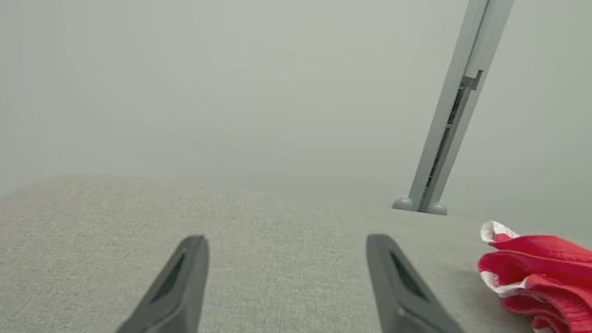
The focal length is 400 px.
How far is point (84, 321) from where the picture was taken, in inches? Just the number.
9.4
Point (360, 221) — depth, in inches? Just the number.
16.3
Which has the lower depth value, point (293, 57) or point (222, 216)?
point (222, 216)
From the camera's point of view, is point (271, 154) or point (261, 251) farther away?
point (271, 154)
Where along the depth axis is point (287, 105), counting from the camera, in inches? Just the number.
29.8
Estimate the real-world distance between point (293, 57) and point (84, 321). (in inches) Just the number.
23.0
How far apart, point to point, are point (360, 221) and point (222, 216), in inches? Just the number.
5.7
